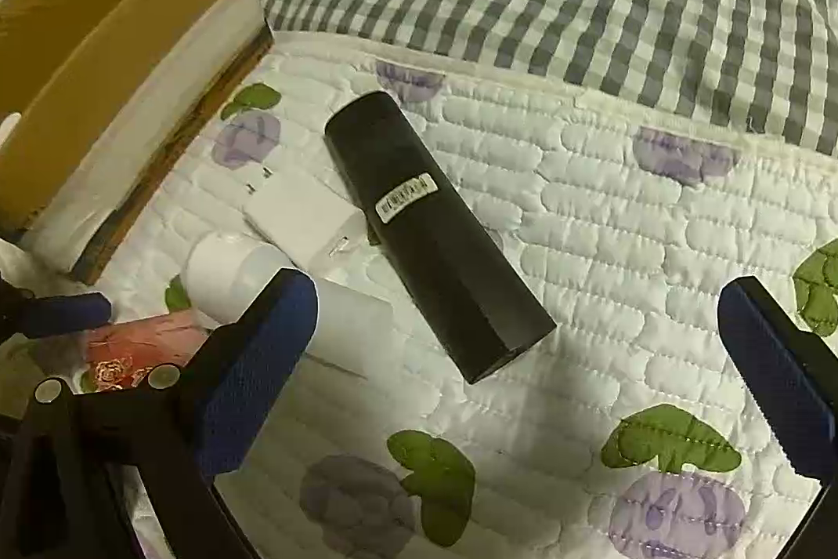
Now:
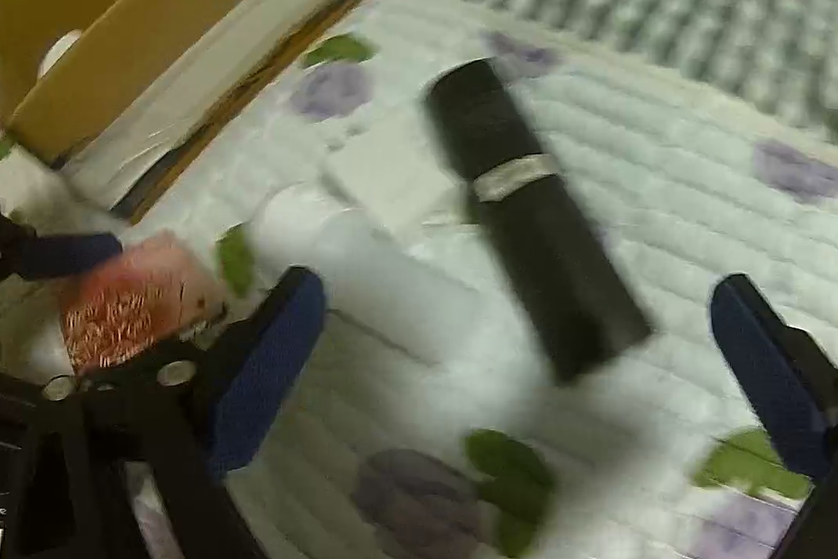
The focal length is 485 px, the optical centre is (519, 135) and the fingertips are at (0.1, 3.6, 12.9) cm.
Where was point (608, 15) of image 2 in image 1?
[486, 33]
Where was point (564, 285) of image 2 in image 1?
[463, 291]
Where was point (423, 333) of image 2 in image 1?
[345, 348]
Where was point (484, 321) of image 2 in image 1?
[397, 331]
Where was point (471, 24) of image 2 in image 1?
[362, 60]
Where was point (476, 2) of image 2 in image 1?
[367, 38]
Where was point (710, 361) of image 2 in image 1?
[611, 347]
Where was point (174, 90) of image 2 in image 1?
[109, 154]
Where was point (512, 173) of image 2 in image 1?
[404, 194]
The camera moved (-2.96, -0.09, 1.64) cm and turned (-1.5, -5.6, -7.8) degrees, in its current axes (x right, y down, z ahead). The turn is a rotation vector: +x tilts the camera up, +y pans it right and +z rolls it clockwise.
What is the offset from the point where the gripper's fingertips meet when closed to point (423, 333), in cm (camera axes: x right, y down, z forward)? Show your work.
Match in image 1: (345, 348)
Lens distortion: too large to triangulate
Depth ~ 16.2 cm
Right of the camera ~ -3.5 cm
Down from the camera ~ 7.1 cm
From the fingertips = (right, down, depth) - fingertips = (-3.5, 7.1, 16.2) - (0.1, 3.6, 12.9) = (-3.6, 3.5, 3.3) cm
Is that point where the fingertips would close? no
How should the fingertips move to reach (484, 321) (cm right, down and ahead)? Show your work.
Match in image 1: (397, 331)
Lens distortion: too large to triangulate
Depth ~ 17.2 cm
Right of the camera ~ -1.3 cm
Down from the camera ~ 7.0 cm
From the fingertips = (right, down, depth) - fingertips = (-1.3, 7.0, 17.2) - (0.1, 3.6, 12.9) = (-1.4, 3.4, 4.3) cm
Is that point where the fingertips would close? no
